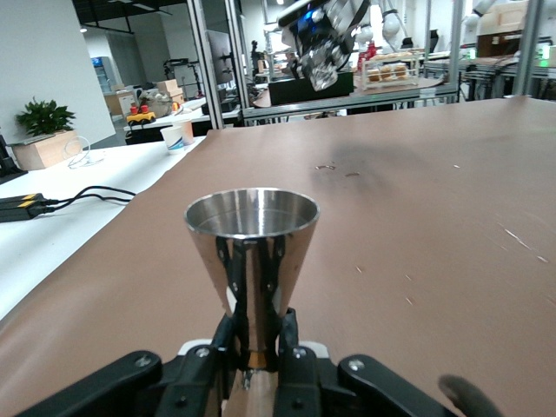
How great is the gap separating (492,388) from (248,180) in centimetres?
59.3

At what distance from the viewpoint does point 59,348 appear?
1.111 ft

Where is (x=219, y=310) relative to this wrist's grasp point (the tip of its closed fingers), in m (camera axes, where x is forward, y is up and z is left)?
(0.198, -0.044, 0.056)

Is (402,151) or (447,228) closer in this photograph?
(447,228)

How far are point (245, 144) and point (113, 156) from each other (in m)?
0.530

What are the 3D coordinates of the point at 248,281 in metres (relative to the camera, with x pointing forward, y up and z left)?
(0.104, -0.021, 0.010)

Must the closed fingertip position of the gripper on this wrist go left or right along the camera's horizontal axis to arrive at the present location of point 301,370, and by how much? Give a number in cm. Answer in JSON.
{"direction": "right", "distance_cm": 1.7}

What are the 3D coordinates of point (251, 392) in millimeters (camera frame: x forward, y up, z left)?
(133, -71, 12)

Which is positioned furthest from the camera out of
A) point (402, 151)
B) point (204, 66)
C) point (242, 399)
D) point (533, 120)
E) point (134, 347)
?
point (204, 66)

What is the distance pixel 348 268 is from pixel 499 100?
46.26 inches

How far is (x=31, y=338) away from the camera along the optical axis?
357 millimetres

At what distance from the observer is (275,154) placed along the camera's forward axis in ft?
3.061

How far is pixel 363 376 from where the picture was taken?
10.4cm

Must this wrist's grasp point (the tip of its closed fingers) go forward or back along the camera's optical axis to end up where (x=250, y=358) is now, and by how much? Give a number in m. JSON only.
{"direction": "back", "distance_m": 0.035}

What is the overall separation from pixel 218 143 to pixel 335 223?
74.8cm

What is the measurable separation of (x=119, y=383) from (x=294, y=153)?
849 millimetres

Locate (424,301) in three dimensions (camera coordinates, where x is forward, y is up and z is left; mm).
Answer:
(335, -90, -144)

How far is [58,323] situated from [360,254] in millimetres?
363

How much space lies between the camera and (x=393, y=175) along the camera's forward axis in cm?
66.7

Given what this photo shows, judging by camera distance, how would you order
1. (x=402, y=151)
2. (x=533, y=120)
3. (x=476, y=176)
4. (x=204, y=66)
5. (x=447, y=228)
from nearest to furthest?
(x=447, y=228) < (x=476, y=176) < (x=402, y=151) < (x=533, y=120) < (x=204, y=66)

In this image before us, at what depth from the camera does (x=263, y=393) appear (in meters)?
0.131

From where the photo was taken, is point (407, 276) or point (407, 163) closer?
point (407, 276)

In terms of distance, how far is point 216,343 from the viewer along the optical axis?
0.128 meters

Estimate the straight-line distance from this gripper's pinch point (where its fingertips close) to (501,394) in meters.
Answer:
0.198

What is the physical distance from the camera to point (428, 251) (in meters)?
0.413

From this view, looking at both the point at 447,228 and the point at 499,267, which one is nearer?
the point at 499,267

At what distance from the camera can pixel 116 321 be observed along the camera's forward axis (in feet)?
1.200
